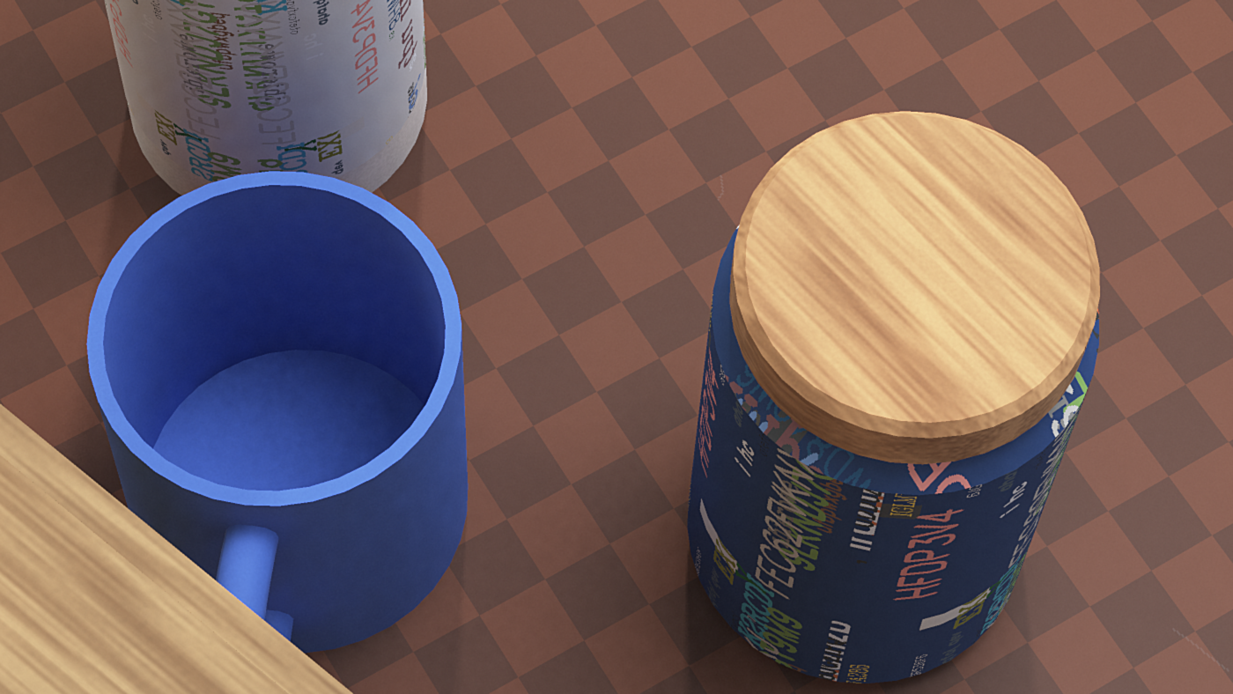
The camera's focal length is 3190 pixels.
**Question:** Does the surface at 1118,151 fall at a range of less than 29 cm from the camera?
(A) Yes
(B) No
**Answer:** B

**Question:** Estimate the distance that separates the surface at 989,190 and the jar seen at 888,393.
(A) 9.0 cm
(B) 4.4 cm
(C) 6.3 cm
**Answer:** B

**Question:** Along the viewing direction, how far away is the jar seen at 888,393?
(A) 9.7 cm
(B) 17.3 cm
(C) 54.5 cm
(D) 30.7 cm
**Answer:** C

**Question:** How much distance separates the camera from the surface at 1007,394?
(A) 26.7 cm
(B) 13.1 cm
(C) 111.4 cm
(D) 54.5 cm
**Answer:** D

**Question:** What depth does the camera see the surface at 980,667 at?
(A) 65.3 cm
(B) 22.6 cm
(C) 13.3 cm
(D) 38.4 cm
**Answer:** A

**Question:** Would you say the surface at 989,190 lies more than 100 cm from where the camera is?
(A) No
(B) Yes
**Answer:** A

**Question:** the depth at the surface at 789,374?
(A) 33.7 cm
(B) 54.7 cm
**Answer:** B

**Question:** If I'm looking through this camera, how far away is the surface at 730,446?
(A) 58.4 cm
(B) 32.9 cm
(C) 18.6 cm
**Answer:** A

